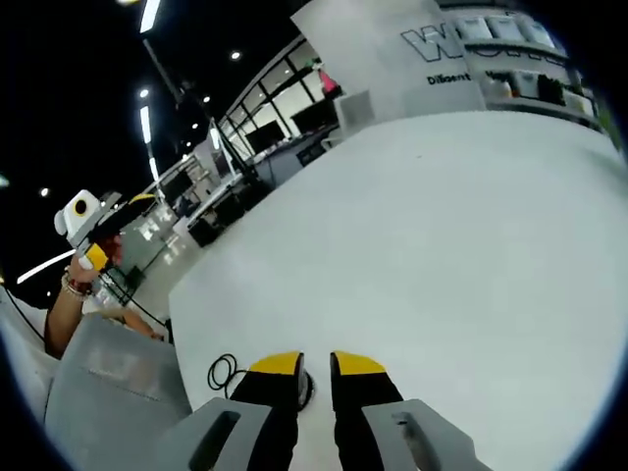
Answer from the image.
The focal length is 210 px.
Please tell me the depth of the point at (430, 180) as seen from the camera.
29.6 centimetres.
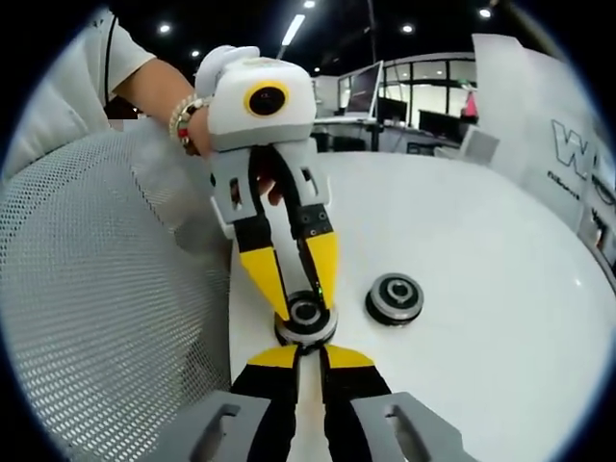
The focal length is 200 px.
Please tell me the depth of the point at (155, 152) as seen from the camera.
19.0 centimetres.
